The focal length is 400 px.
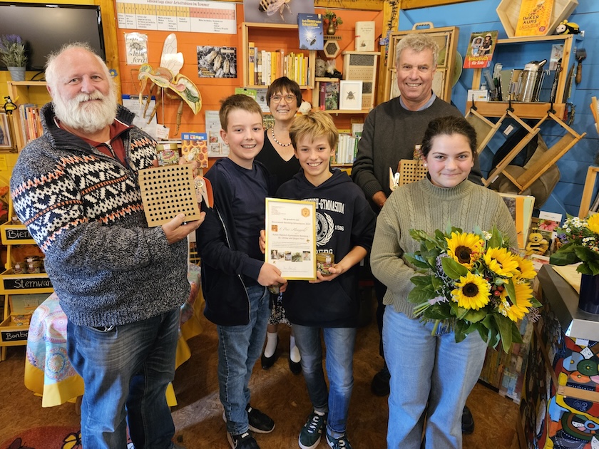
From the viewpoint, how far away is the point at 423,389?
151cm

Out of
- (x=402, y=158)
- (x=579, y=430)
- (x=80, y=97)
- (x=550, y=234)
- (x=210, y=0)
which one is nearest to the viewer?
(x=80, y=97)

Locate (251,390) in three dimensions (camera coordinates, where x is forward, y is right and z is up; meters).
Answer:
(2.36, -0.28, -0.97)

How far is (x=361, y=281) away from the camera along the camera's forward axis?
114 inches

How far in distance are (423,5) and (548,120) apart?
1.42 meters

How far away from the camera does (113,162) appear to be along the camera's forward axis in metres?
1.35

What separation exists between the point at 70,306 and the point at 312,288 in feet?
2.92

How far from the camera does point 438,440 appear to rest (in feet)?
5.08

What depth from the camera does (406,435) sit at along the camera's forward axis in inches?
61.1

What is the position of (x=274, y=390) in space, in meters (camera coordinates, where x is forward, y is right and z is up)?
(2.36, -0.15, -0.98)

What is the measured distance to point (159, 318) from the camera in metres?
1.53

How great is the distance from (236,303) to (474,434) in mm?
1448

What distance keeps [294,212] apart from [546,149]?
2193 millimetres

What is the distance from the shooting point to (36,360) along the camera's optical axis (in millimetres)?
2002

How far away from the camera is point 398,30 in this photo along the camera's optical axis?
3.63 metres

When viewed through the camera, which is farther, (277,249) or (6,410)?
(6,410)

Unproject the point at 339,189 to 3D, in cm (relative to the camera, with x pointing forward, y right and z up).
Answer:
(165, 17, 14)

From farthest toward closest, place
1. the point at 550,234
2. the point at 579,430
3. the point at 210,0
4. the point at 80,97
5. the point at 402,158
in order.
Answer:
the point at 210,0 → the point at 550,234 → the point at 402,158 → the point at 579,430 → the point at 80,97

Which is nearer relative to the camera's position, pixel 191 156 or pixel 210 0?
pixel 191 156

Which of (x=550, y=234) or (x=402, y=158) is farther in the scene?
(x=550, y=234)

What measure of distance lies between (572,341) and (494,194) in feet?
2.00

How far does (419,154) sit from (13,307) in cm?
276

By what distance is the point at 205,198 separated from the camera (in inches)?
59.6
